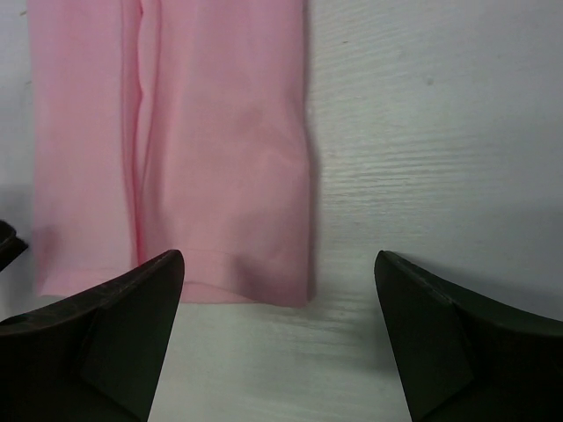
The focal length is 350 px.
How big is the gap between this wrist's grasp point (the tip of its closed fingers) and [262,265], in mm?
29

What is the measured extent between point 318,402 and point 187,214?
0.393 feet

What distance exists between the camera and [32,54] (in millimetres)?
280

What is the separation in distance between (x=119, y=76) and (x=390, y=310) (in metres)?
0.217

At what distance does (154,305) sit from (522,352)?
102mm

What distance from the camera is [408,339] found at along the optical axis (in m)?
0.109

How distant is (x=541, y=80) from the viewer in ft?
0.398

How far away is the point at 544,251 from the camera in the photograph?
0.399 ft

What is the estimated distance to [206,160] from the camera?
0.635 ft

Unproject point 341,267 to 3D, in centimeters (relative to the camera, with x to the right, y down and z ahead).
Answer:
(2.8, 2.6, 15.7)

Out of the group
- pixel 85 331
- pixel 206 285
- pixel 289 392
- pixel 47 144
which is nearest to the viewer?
pixel 85 331

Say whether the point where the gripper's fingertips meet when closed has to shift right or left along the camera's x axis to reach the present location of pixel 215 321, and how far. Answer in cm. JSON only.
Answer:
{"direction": "left", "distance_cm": 3.3}

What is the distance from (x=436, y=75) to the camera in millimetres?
138

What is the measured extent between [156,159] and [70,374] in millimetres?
158

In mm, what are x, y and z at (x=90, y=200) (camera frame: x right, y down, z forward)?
(-135, -6, 245)

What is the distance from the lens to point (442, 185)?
0.137m

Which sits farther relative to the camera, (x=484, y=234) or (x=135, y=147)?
(x=135, y=147)

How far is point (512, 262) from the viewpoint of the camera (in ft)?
0.414

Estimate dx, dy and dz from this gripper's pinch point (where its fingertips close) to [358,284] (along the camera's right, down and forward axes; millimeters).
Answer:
(38, 14, 4)

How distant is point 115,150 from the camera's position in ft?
0.755

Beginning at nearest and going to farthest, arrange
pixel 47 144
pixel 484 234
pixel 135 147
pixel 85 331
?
pixel 85 331, pixel 484 234, pixel 135 147, pixel 47 144

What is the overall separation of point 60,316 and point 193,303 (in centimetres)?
12.7

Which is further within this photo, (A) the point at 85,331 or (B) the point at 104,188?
(B) the point at 104,188

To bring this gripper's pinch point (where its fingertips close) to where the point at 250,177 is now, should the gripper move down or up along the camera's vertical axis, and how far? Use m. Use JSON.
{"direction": "up", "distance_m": 0.036}

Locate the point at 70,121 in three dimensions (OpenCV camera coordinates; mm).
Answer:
(-156, -66, 256)

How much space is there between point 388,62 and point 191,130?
4.38 inches

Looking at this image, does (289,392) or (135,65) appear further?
(135,65)
